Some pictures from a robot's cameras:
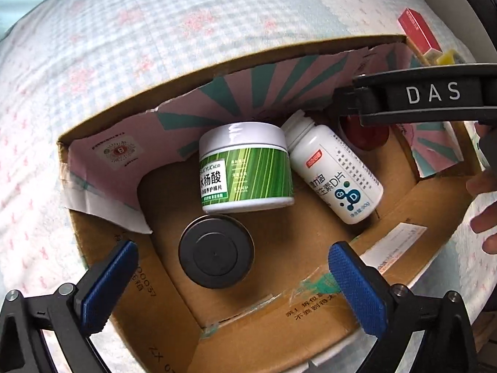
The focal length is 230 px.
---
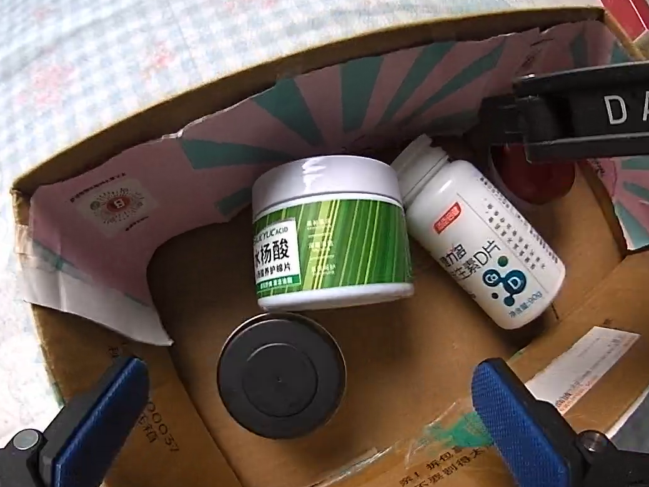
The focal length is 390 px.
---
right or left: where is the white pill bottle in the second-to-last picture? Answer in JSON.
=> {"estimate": "right"}
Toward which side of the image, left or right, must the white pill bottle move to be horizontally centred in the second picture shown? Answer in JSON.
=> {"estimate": "left"}
